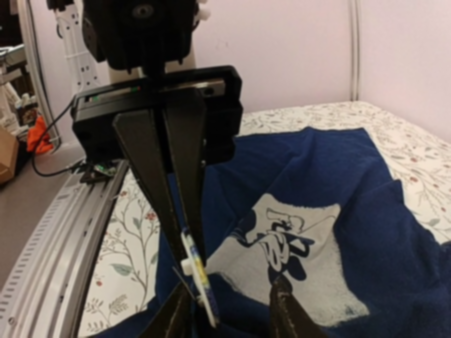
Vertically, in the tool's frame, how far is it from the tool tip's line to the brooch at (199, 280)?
up: 1.8 cm
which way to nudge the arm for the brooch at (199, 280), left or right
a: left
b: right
a: left
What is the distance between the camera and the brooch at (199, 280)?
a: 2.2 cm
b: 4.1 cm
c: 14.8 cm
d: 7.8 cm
d: 7.8 cm
